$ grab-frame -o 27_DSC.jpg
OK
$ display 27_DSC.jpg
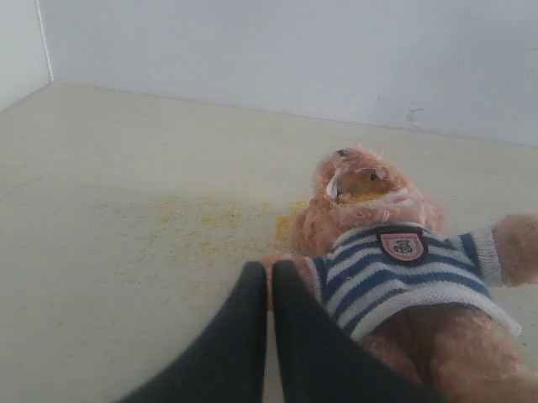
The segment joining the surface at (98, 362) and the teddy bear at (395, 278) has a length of 21 centimetres.
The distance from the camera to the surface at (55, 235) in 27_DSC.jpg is 39 centimetres.
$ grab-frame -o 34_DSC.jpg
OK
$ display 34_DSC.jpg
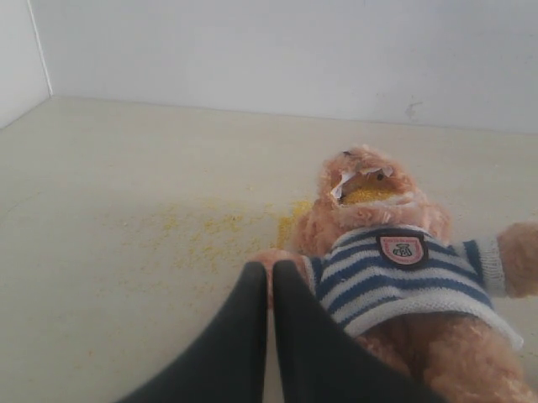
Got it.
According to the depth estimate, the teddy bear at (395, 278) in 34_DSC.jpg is 26 centimetres from the camera.
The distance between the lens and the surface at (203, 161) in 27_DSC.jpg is 53 centimetres.
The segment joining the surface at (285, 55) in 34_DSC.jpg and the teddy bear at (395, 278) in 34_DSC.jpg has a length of 44 centimetres.
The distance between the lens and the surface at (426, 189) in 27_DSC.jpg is 52 centimetres.
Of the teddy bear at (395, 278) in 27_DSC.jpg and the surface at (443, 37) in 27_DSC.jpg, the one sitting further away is the surface at (443, 37) in 27_DSC.jpg.
